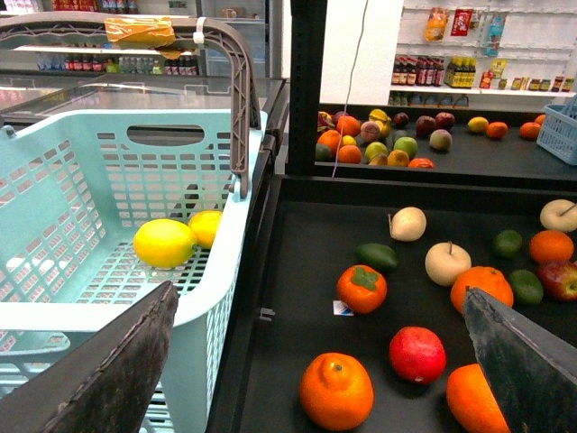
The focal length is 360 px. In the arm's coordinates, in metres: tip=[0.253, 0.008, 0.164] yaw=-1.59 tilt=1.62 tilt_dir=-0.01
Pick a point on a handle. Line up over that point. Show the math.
Handle: pixel (63, 27)
Spot straight below the gripper: below the image
Offset right in the image ~ -0.179 m
Offset up in the image ~ 0.223 m
Image right, in the arm's axes = (cos(yaw), sin(yaw)) = (cos(-1.59), sin(-1.59)) = (-0.019, -1.000)
Image up, in the arm's axes = (-sin(yaw), cos(yaw)) = (1.000, -0.019)
Move = offset right * image right + offset up * image up = -0.179 * (-0.019, -1.000) + 0.223 * (1.000, -0.019) = (0.226, 0.175) m
New position = tip + move = (0.253, 0.008) + (0.226, 0.175) = (0.479, 0.183) m
Distance to move = sqrt(0.226**2 + 0.175**2) = 0.286 m
Lined up already (within 0.02 m)? 0.286 >= 0.02, so no
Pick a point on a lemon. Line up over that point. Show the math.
Lemon: pixel (165, 243)
Spot straight below the gripper: below the image
Offset right in the image ~ -0.157 m
Offset up in the image ~ 0.308 m
Image right, in the arm's axes = (cos(yaw), sin(yaw)) = (cos(-1.59), sin(-1.59)) = (-0.019, -1.000)
Image up, in the arm's axes = (-sin(yaw), cos(yaw)) = (1.000, -0.019)
Move = offset right * image right + offset up * image up = -0.157 * (-0.019, -1.000) + 0.308 * (1.000, -0.019) = (0.311, 0.151) m
New position = tip + move = (0.253, 0.008) + (0.311, 0.151) = (0.564, 0.159) m
Distance to move = sqrt(0.311**2 + 0.151**2) = 0.346 m
Lined up already (within 0.02 m)? 0.346 >= 0.02, so no
